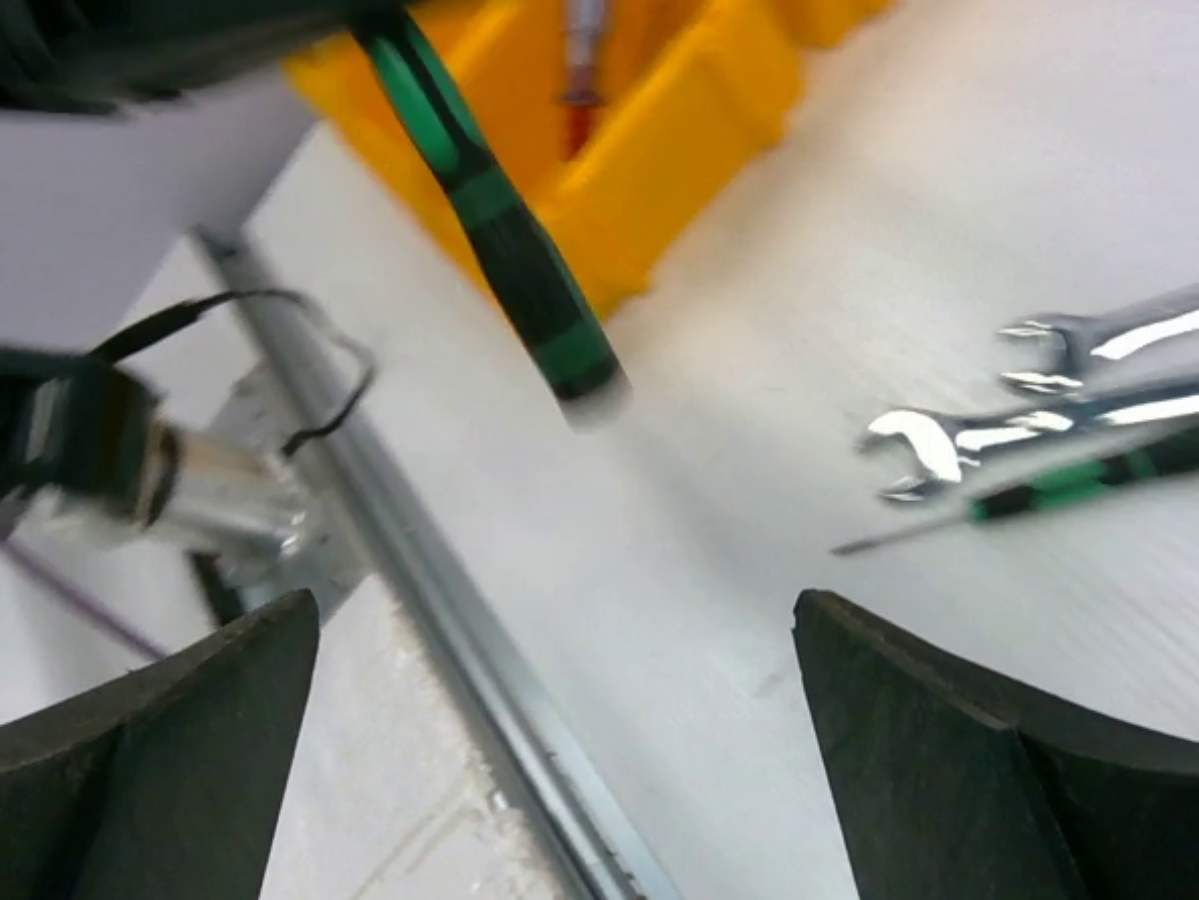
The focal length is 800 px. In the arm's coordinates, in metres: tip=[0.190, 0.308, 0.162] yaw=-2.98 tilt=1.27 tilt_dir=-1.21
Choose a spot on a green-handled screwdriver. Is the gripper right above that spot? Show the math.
Green-handled screwdriver: pixel (533, 283)
Going straight down, the gripper lands at: (828, 697)
Offset right in the image ~ 0.007 m (as if seen from straight overhead; perspective puts the point's pixel left of the landing spot)
Offset up in the image ~ 0.063 m
Image right, in the arm's axes = (cos(yaw), sin(yaw)) = (cos(-2.98), sin(-2.98)) = (-0.987, -0.161)
Image up, in the arm's axes = (-sin(yaw), cos(yaw)) = (0.161, -0.987)
Move = offset right * image right + offset up * image up = 0.007 * (-0.987, -0.161) + 0.063 * (0.161, -0.987) = (0.003, -0.063) m
Goal = tip + move = (0.190, 0.308) + (0.003, -0.063) = (0.193, 0.245) m
Length of the move = sqrt(0.003**2 + (-0.063)**2) = 0.063 m
Lined up (within 0.02 m)? 0.063 >= 0.02, so no
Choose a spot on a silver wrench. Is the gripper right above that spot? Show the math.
Silver wrench: pixel (1084, 342)
Going straight down, the gripper lands at: (828, 697)
Offset right in the image ~ 0.104 m
Offset up in the image ~ 0.108 m
Image right, in the arm's axes = (cos(yaw), sin(yaw)) = (cos(-2.98), sin(-2.98)) = (-0.987, -0.161)
Image up, in the arm's axes = (-sin(yaw), cos(yaw)) = (0.161, -0.987)
Move = offset right * image right + offset up * image up = 0.104 * (-0.987, -0.161) + 0.108 * (0.161, -0.987) = (-0.085, -0.123) m
Goal = tip + move = (0.190, 0.308) + (-0.085, -0.123) = (0.105, 0.185) m
Length of the move = sqrt((-0.085)**2 + (-0.123)**2) = 0.150 m
Lined up (within 0.02 m)? 0.150 >= 0.02, so no
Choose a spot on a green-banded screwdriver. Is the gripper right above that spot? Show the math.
Green-banded screwdriver: pixel (1169, 455)
Going straight down, the gripper lands at: (828, 697)
Offset right in the image ~ 0.116 m
Offset up in the image ~ 0.062 m
Image right, in the arm's axes = (cos(yaw), sin(yaw)) = (cos(-2.98), sin(-2.98)) = (-0.987, -0.161)
Image up, in the arm's axes = (-sin(yaw), cos(yaw)) = (0.161, -0.987)
Move = offset right * image right + offset up * image up = 0.116 * (-0.987, -0.161) + 0.062 * (0.161, -0.987) = (-0.105, -0.080) m
Goal = tip + move = (0.190, 0.308) + (-0.105, -0.080) = (0.085, 0.228) m
Length of the move = sqrt((-0.105)**2 + (-0.080)**2) = 0.132 m
Lined up (within 0.02 m)? 0.132 >= 0.02, so no
